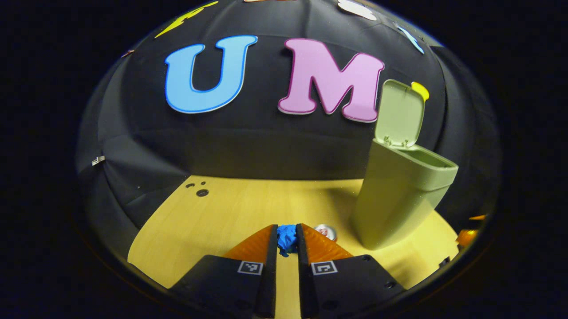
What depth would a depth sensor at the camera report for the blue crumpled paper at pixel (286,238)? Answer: Roughly 10.8 cm.
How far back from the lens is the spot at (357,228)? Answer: Maybe 34.0 cm.
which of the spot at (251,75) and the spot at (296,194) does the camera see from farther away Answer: Farther: the spot at (296,194)
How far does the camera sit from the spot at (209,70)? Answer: Somewhere near 30.5 cm.
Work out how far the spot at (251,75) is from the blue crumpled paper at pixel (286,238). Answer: It's about 45.1 cm.
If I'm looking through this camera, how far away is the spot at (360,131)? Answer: 45.1 cm, roughly.
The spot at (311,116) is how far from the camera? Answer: It's about 42.2 cm away.
